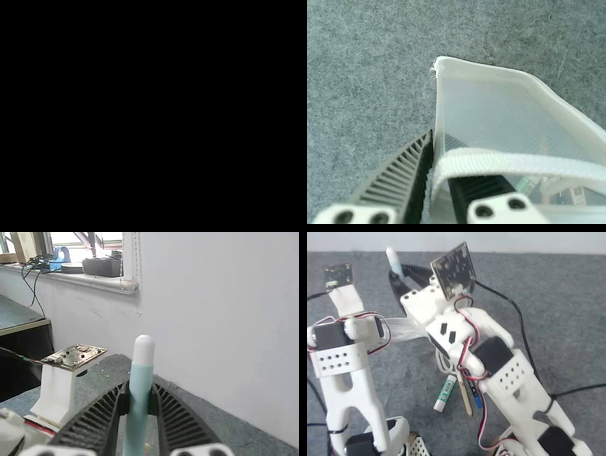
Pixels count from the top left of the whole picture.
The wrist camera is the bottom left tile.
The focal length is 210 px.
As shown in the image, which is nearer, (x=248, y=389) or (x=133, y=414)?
(x=133, y=414)

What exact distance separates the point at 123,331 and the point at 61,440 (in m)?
0.664

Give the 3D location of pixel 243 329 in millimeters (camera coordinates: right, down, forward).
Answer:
(186, -30, 436)

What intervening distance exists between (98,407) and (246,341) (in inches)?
16.00

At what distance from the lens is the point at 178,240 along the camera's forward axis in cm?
47.9

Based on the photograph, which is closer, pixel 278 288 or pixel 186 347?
pixel 278 288

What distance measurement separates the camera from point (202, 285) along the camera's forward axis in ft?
1.549

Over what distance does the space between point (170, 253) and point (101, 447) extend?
501 millimetres

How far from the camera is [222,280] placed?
0.436 metres

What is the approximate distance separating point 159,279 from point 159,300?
0.055m

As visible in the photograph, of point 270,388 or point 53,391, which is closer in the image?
point 53,391

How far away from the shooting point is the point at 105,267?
0.708m

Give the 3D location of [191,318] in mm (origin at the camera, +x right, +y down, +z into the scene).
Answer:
(93, -64, 517)

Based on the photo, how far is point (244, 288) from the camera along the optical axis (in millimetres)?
411

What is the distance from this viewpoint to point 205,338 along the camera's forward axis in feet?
1.664

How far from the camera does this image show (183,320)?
53.5cm

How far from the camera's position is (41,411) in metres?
0.159

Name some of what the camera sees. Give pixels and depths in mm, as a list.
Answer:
- pale blue pen (141, 363): 115 mm
- plain white wall (224, 301): 448 mm
